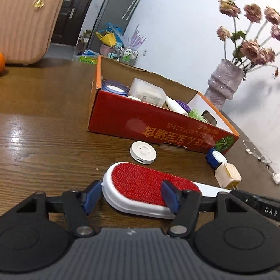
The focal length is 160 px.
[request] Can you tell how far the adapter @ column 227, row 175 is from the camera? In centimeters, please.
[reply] approx. 26.3 centimeters
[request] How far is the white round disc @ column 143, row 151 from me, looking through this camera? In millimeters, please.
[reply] approx. 242 millimeters
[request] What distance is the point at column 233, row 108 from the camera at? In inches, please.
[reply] approx. 30.7 inches
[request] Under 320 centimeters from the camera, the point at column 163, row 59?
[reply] yes
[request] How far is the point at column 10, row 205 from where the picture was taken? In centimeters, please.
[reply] approx. 11.0 centimeters
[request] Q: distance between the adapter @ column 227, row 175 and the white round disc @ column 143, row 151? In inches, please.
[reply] approx. 6.6 inches
